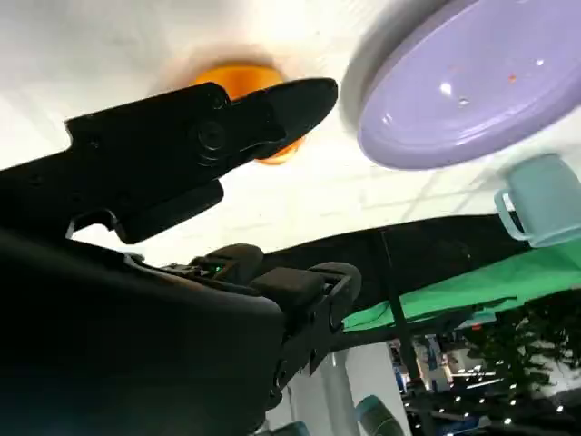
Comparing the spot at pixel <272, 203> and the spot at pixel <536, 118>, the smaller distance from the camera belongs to the spot at pixel <536, 118>.
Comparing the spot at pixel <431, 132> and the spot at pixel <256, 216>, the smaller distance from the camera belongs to the spot at pixel <431, 132>.
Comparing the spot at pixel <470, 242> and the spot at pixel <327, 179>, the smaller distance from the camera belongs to the spot at pixel <327, 179>.
